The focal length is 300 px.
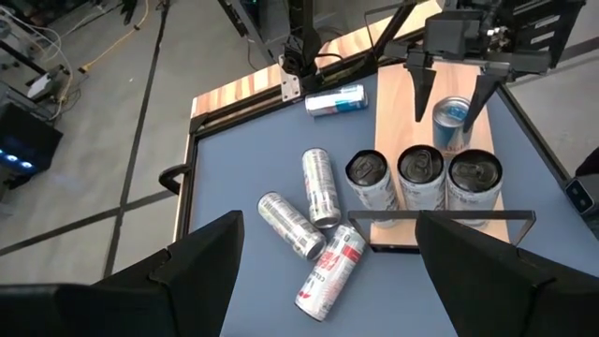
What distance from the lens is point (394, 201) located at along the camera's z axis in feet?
1.397

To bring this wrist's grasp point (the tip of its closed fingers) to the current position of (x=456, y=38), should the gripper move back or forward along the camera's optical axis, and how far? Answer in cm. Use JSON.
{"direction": "forward", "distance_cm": 21.3}

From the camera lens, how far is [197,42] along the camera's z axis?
2912 mm

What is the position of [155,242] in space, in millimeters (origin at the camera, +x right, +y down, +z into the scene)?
(-895, 437, 1838)

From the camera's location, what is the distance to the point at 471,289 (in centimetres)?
7.7

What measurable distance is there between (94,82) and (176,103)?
1.581m

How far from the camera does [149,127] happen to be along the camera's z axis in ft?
8.171

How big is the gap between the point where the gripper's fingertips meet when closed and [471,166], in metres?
0.294

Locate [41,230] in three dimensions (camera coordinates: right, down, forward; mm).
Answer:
(-2059, 469, 2363)

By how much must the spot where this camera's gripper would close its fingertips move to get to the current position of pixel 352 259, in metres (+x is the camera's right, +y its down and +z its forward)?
(0.072, 0.127, 0.389)

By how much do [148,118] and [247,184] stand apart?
2.241m

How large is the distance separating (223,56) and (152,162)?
1.076 meters

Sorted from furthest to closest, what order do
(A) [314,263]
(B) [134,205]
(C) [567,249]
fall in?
1. (B) [134,205]
2. (A) [314,263]
3. (C) [567,249]

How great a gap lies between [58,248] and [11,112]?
1368 mm

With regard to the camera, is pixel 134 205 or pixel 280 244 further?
pixel 134 205

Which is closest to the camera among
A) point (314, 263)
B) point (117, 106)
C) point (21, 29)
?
point (314, 263)

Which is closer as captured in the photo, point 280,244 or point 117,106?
point 280,244

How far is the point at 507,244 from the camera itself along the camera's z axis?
7.6 cm

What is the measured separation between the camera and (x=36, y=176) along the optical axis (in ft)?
9.250

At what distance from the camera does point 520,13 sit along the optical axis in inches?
25.02

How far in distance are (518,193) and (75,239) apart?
2638 mm

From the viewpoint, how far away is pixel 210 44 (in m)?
2.795

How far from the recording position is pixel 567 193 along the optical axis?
1.476ft

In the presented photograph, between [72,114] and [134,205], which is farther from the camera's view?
[72,114]

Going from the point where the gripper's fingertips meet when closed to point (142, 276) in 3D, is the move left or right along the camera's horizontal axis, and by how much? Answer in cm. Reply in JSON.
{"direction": "left", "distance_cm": 4.2}

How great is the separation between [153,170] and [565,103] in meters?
2.400

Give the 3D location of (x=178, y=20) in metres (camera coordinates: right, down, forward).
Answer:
(-1.386, -1.686, 3.352)
